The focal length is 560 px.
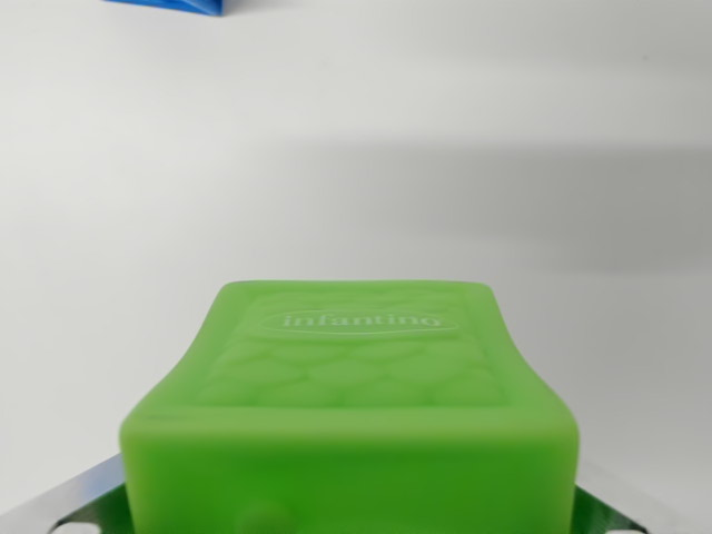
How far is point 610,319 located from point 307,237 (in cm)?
16.0

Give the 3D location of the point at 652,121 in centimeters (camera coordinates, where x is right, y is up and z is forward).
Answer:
(13.3, 6.8, 26.3)

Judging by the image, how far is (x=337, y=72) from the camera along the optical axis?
0.844ft

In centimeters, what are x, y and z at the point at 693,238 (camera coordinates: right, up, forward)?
(16.1, 1.5, 27.8)

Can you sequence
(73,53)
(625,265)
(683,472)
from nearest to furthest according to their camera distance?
(73,53), (625,265), (683,472)

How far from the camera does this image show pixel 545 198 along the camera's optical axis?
0.27m

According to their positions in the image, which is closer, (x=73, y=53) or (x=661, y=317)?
(x=73, y=53)

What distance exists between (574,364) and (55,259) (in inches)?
10.66

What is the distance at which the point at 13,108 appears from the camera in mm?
263

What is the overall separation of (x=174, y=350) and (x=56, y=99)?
0.437ft

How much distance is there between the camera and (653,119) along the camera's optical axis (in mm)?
262

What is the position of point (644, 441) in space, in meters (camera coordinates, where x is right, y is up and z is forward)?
(0.153, -0.094, 0.310)

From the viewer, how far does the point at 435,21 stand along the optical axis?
0.25 metres

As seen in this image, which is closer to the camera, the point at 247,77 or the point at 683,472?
the point at 247,77

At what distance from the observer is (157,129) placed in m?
0.27

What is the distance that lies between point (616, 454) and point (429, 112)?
0.21m

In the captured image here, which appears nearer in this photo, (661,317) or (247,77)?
(247,77)

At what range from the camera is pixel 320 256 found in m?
0.28

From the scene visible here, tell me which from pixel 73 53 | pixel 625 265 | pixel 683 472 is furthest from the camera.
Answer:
pixel 683 472

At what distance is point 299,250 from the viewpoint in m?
0.28

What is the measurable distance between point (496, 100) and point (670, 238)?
110 millimetres

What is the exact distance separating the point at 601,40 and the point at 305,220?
15.7cm

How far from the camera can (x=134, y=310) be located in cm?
29.1
